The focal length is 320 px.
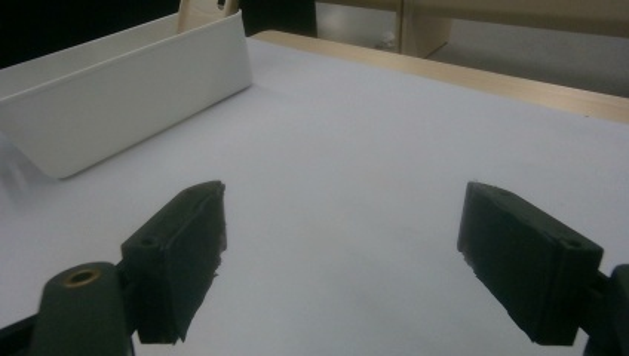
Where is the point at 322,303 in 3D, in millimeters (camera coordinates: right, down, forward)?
(6, 79, 203)

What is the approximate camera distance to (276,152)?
32.7 centimetres

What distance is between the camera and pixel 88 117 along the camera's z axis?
12.62 inches

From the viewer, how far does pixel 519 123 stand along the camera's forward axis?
314 mm

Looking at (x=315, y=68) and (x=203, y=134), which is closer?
(x=203, y=134)

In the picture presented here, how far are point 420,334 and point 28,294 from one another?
0.274 metres

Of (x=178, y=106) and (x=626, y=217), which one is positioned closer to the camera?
(x=626, y=217)

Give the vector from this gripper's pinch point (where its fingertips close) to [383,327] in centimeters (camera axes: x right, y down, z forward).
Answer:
(3.2, 8.0, 7.5)

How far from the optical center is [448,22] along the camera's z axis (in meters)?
2.090

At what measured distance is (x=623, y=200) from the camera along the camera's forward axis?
0.753ft

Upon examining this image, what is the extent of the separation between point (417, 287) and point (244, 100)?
31.6 cm

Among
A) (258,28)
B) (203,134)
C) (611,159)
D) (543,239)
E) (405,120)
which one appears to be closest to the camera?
(543,239)

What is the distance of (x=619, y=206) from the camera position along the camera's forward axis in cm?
22.6

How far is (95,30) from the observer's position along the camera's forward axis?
0.874 metres

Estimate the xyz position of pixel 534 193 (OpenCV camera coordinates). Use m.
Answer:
(0.170, 0.012, 0.246)

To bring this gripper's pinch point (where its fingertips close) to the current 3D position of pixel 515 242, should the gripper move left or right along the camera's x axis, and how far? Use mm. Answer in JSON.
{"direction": "right", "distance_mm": 38}

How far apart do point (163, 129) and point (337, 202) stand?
24.4 centimetres

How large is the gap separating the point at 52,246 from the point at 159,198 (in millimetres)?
90

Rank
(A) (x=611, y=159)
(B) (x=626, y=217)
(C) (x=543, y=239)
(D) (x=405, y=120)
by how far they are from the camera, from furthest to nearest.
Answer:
(D) (x=405, y=120) → (A) (x=611, y=159) → (B) (x=626, y=217) → (C) (x=543, y=239)

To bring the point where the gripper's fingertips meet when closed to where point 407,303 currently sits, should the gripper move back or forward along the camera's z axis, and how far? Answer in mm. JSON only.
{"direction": "forward", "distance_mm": 84}

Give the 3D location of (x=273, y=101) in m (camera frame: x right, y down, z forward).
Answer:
(-0.051, -0.096, 0.406)

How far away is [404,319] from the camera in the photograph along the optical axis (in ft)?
0.618

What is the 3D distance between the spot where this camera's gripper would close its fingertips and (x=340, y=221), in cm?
14.1

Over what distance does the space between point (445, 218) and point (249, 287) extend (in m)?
0.149

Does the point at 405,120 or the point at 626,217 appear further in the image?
the point at 405,120

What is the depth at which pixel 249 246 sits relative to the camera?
9.54 inches

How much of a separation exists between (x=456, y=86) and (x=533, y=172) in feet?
0.520
